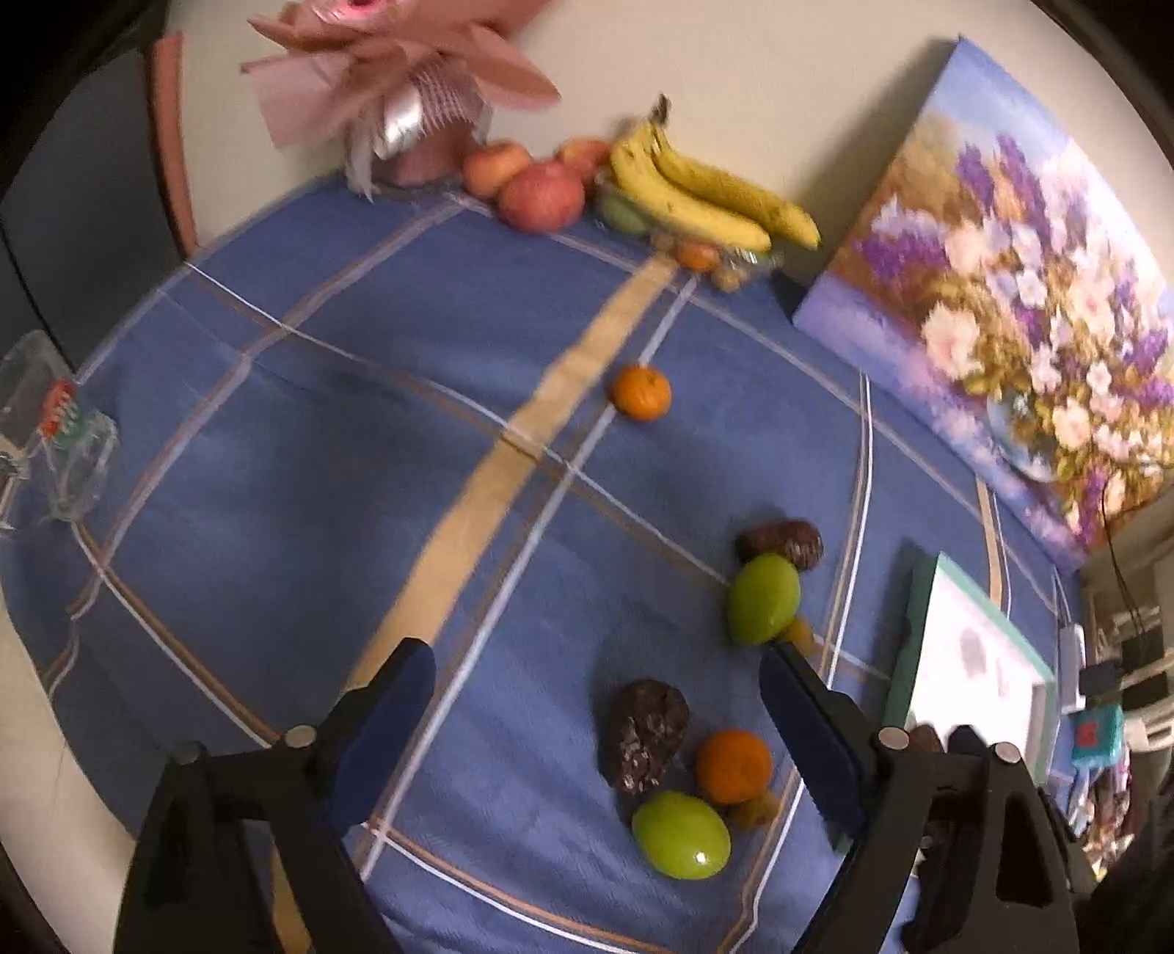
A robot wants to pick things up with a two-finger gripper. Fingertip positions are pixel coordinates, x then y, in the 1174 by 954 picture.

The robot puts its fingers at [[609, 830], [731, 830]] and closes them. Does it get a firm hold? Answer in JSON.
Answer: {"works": true}

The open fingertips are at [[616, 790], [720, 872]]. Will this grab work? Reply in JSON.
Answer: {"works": true}

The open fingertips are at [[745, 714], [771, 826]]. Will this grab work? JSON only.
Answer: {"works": true}

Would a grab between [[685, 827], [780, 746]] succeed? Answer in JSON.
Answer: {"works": false, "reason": "blocked"}

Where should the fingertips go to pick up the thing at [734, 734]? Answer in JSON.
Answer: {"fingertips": [[717, 708], [750, 843]]}

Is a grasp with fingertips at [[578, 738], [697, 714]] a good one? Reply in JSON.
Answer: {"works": true}

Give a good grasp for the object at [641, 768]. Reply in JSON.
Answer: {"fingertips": [[575, 765], [696, 702]]}

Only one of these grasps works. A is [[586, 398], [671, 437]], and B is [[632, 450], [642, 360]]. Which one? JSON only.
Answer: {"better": "B", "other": "slips"}

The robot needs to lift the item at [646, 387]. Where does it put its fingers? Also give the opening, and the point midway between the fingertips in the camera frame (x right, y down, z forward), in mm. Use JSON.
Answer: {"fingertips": [[597, 381], [678, 423]], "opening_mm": 57, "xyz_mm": [27, -71, 272]}

